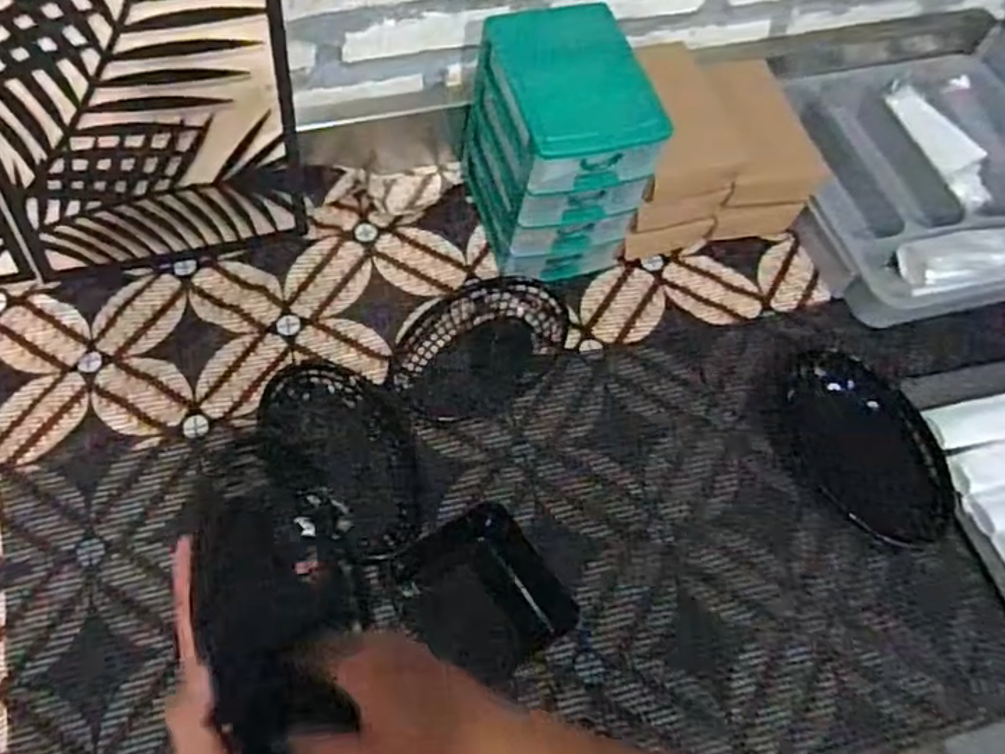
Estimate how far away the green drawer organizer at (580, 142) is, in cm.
83.6
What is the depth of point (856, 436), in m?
0.76
